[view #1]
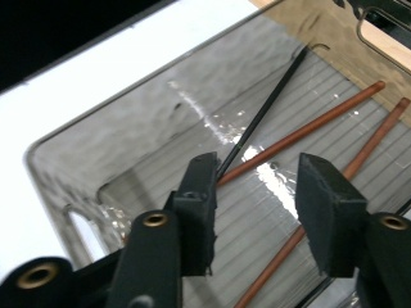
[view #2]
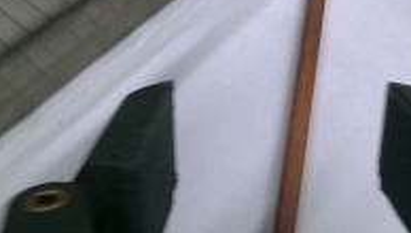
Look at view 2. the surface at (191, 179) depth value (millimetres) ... 160
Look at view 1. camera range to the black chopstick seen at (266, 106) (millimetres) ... 247
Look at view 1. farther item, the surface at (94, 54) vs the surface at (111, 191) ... surface at (94, 54)
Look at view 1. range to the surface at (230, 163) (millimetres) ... 229
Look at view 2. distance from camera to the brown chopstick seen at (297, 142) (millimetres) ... 161
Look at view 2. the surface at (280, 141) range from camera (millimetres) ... 166
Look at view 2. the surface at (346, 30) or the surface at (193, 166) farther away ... surface at (346, 30)
